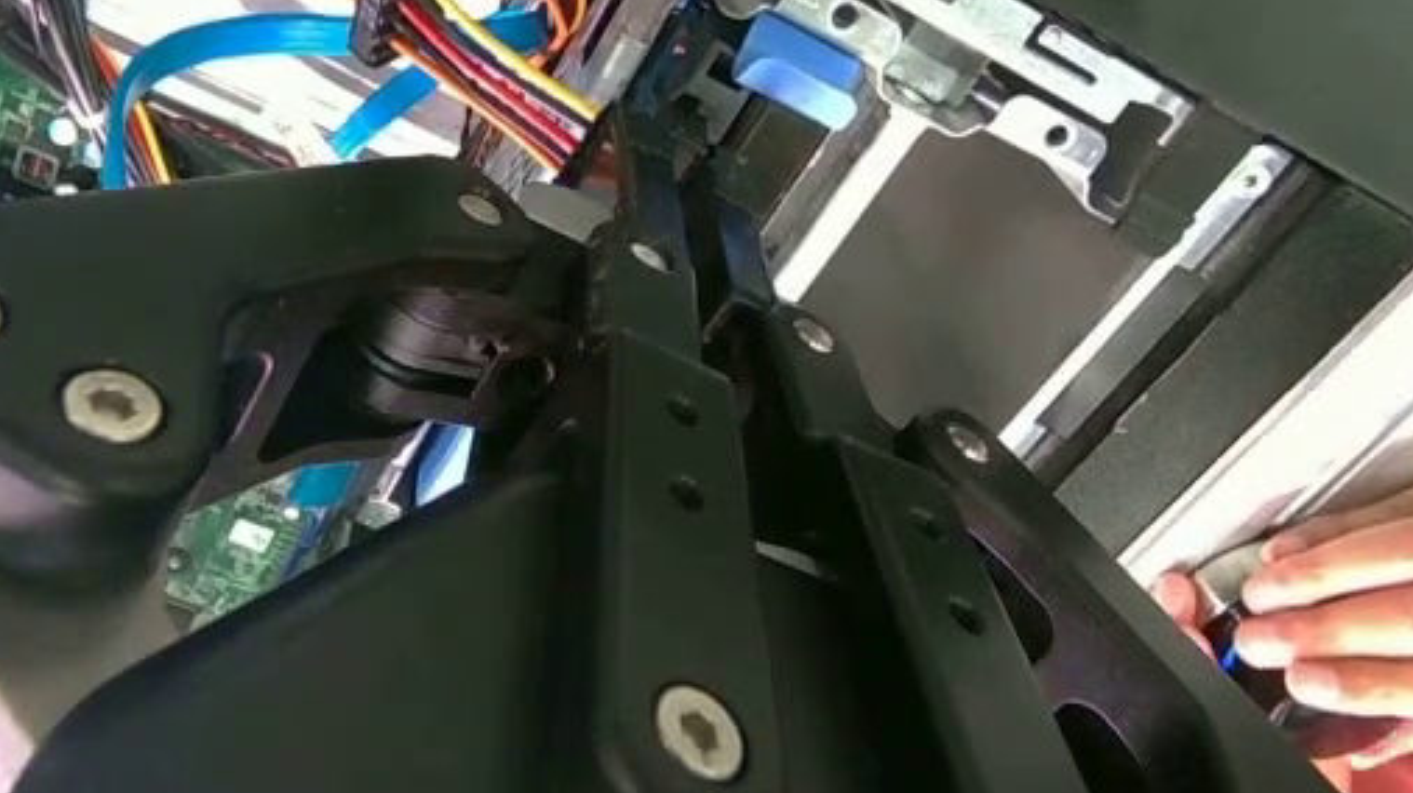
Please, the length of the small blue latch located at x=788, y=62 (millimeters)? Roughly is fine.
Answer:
17 mm
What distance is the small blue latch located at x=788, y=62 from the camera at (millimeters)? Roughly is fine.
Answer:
145 mm
